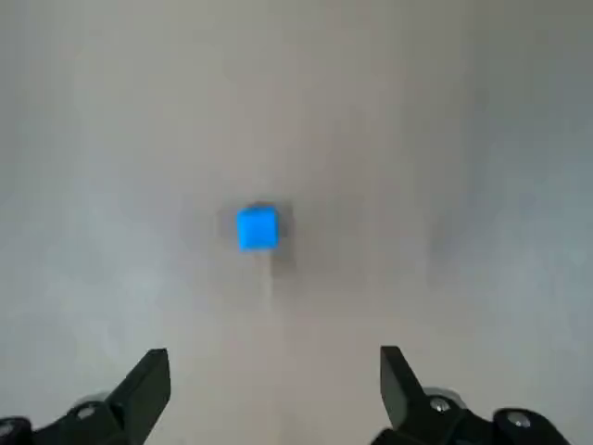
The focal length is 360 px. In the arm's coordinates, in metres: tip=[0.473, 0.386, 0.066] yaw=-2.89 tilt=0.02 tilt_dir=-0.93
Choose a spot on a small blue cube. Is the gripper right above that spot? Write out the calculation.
Small blue cube: pixel (256, 222)
Spot straight below the gripper: (284, 305)
Error right in the image ≈ -0.015 m
Error up in the image ≈ 0.051 m
Image right, in the arm's axes = (cos(yaw), sin(yaw)) = (cos(-2.89), sin(-2.89)) = (-0.969, -0.249)
Image up, in the arm's axes = (-sin(yaw), cos(yaw)) = (0.249, -0.969)
Move = error right × image right + error up × image up = -0.015 × (-0.969, -0.249) + 0.051 × (0.249, -0.969) = (0.027, -0.046) m
New position = tip + move = (0.473, 0.386) + (0.027, -0.046) = (0.500, 0.340) m
Length of the move = √(0.027² + (-0.046)²) = 0.053 m
Lined up (within 0.02 m)? 0.053 ≥ 0.02, so no
